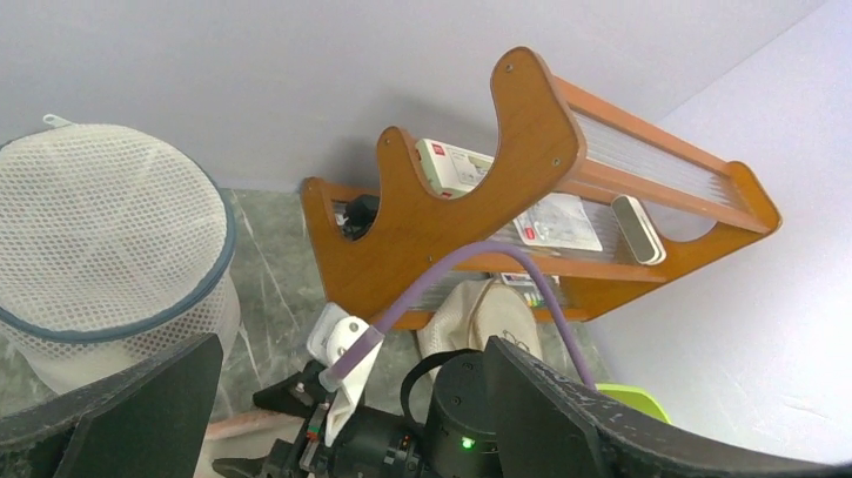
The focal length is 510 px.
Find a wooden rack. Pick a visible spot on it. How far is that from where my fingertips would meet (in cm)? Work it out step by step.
Where the fingertips would meet: at (350, 344), depth ≈ 14.9 cm
Wooden rack: at (578, 147), depth ≈ 32.6 cm
Forward = object depth - fingertip depth = 32.6 - 14.9 = 17.7 cm
Right of the fingertips ≈ 14.0 cm
Down from the fingertips ≈ -10.6 cm
Distance = √(forward² + right² + down²) = √(17.7² + 14.0² + (-10.6)²) = 24.9 cm
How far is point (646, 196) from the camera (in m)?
0.41
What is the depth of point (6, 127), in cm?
39.1
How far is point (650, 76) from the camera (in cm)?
67.0
